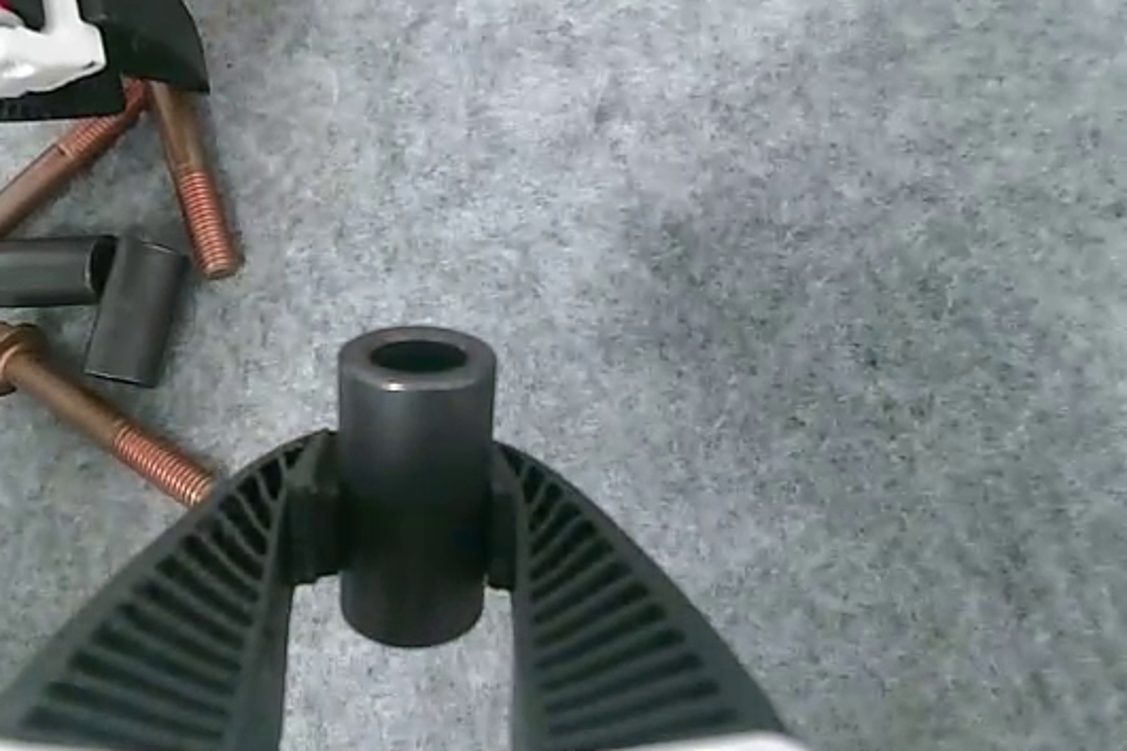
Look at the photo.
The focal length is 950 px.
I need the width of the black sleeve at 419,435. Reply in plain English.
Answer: The span of the black sleeve at 419,435 from edge to edge is 18 mm.
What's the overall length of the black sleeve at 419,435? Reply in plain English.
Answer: Measured along its longest side, the black sleeve at 419,435 is about 40 mm.
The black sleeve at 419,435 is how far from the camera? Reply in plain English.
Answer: Measured from the camera, the black sleeve at 419,435 is 110 mm away.
